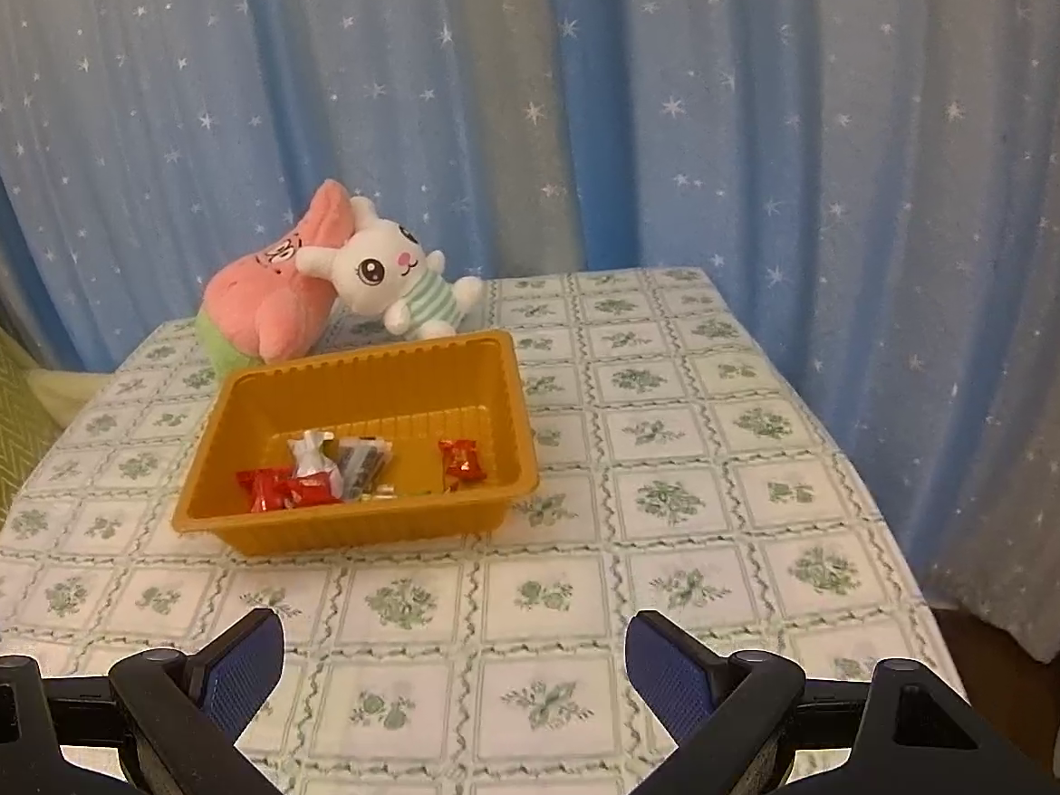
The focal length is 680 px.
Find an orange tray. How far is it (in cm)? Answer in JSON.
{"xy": [409, 394], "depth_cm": 62.3}
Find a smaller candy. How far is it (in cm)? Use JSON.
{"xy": [267, 483], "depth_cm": 54.0}
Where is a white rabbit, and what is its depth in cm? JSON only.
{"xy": [383, 272], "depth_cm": 68.3}
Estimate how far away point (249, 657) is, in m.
0.109
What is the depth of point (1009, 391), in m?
0.839
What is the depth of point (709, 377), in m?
0.626
